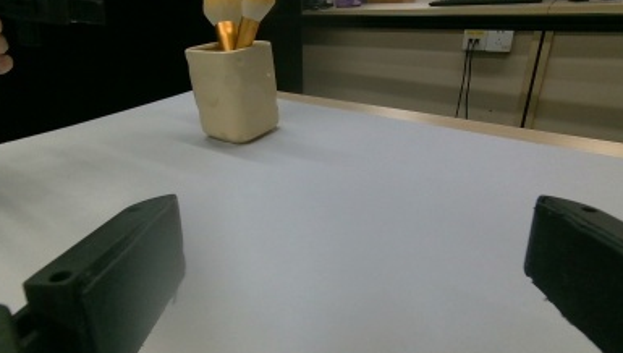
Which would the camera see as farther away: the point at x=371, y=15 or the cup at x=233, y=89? The point at x=371, y=15
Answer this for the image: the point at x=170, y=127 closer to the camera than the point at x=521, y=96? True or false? True
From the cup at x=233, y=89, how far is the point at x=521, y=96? 128 cm
